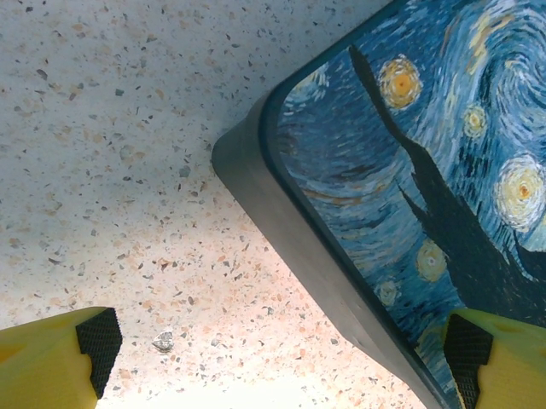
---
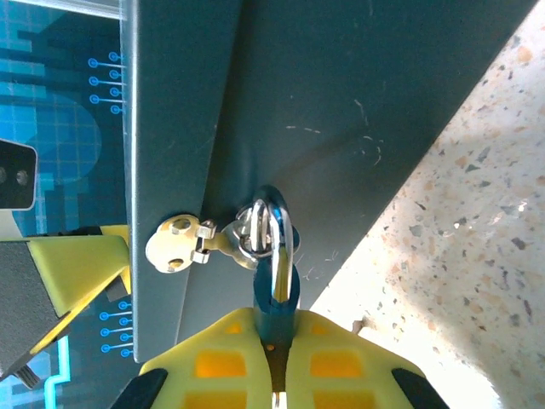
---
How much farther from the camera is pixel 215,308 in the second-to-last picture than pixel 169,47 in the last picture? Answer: 9.3 cm
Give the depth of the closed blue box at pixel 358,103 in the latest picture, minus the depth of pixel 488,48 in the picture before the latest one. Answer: -2.3 cm
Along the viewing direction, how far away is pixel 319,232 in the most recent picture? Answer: ~10.7 cm
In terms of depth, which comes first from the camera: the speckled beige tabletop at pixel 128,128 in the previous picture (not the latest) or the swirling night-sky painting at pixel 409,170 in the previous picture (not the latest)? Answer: the swirling night-sky painting
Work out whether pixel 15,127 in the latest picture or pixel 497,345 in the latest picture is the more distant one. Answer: pixel 15,127 in the latest picture
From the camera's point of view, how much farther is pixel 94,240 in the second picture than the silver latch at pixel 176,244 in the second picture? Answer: ~7.0 cm
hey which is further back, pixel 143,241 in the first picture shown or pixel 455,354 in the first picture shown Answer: pixel 143,241 in the first picture shown
